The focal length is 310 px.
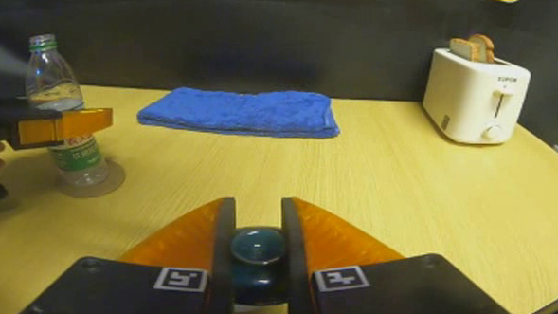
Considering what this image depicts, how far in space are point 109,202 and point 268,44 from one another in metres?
0.432

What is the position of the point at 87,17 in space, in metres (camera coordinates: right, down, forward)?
(-0.435, -0.333, 0.512)

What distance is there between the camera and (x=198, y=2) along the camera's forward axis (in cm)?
49.1

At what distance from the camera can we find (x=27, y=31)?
526 mm

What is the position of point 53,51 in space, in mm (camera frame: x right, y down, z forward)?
(-242, -113, 239)

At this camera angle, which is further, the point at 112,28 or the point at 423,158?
the point at 112,28

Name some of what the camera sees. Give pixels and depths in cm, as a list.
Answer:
- toaster (479, 95): 39.4 cm
- lid knob (257, 246): 11.4 cm
- tabletop (387, 189): 37.6 cm
- coaster (114, 178): 37.2 cm

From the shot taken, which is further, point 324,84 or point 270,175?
point 324,84

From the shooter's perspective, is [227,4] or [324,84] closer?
[227,4]

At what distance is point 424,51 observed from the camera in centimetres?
53.2

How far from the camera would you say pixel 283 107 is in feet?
1.836

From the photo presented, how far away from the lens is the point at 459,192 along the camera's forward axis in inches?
13.90

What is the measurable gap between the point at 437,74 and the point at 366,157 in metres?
0.268

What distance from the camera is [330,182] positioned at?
0.393 meters

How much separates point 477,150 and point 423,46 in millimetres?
258

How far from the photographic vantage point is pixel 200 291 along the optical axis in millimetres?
72

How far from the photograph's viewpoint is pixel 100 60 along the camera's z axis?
596 millimetres

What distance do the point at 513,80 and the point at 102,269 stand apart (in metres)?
0.533
